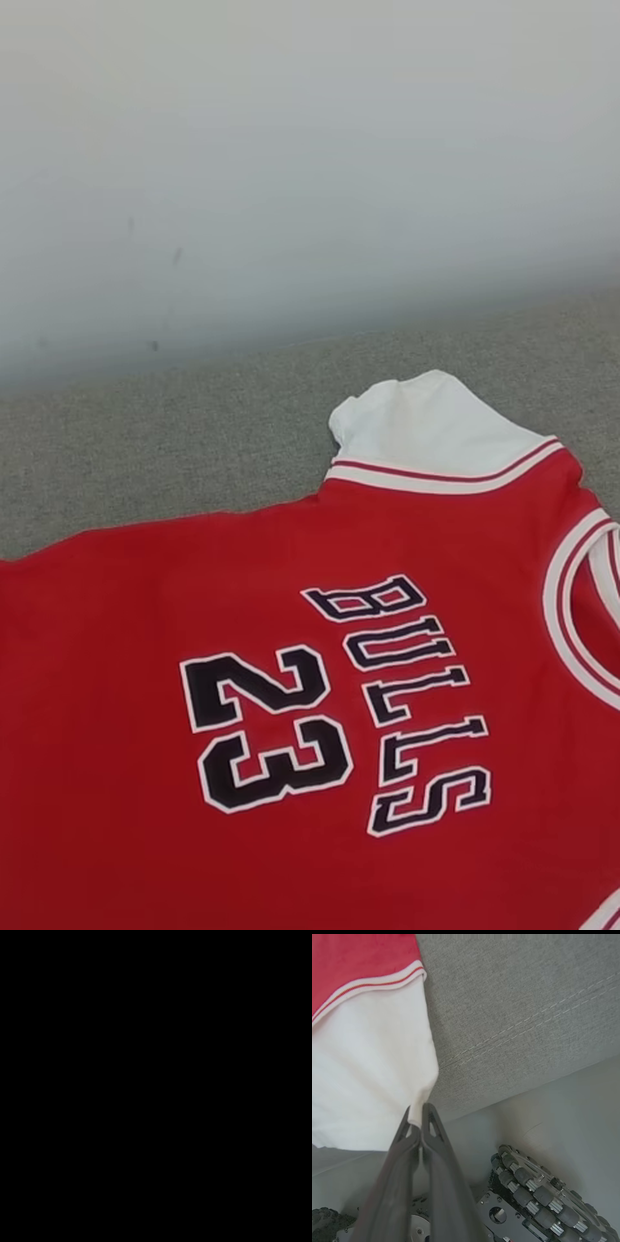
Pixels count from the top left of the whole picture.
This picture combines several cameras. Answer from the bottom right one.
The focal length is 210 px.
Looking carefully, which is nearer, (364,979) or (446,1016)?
(364,979)

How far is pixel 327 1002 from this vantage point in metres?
0.140

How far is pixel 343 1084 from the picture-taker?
5.77 inches

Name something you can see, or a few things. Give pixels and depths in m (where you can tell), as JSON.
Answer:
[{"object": "pale floor", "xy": [581, 1105]}, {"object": "white sleeve", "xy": [359, 1075], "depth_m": 0.144}]

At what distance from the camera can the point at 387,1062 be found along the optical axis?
0.143 m

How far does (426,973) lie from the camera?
160 mm

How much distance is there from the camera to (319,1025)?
14.1 cm

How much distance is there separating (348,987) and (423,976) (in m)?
0.055

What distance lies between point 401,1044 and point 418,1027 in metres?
0.017

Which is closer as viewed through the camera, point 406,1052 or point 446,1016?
point 406,1052

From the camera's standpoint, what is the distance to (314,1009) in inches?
5.69

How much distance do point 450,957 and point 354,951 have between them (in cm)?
7.5

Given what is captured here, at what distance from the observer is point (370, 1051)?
5.59 inches

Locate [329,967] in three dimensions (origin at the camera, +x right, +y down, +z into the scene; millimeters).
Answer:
(-107, -96, 153)

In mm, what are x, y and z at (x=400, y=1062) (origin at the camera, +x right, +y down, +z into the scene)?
(-46, -19, 144)

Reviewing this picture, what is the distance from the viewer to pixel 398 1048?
14.5cm

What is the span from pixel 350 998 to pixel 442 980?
7.0 cm
